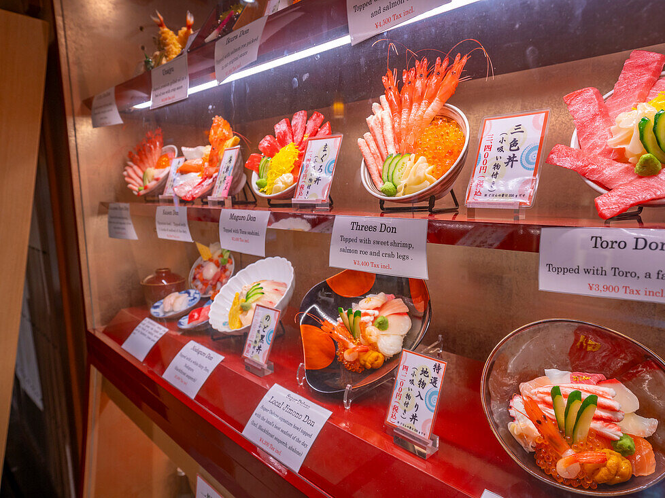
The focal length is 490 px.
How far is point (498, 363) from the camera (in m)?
0.647
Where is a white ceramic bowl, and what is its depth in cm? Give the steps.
Pixel: (440, 183)
Opposite edges: (388, 201), (469, 133)
Apparent size = sqrt((469 - 388)**2 + (201 - 133)**2) = 106 px
Actual size ~ 15.0 cm
Depth = focal length * actual size / apparent size = 490 * 15.0 / 106 = 69.3 cm
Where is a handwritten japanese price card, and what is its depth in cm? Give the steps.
Pixel: (508, 161)
Opposite edges: (489, 207), (528, 112)
Apparent size = sqrt((528 - 489)**2 + (207 - 112)**2) = 103 px
Actual size ~ 12.6 cm
Depth = focal length * actual size / apparent size = 490 * 12.6 / 103 = 59.9 cm
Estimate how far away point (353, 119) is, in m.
0.832
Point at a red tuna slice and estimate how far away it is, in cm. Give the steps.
Pixel: (592, 166)
Opposite edges: (549, 153), (635, 179)
Apparent size = sqrt((635 - 549)**2 + (179 - 153)**2) = 90 px
Actual size ~ 10.3 cm
Depth = focal length * actual size / apparent size = 490 * 10.3 / 90 = 56.1 cm
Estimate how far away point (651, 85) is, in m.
0.578
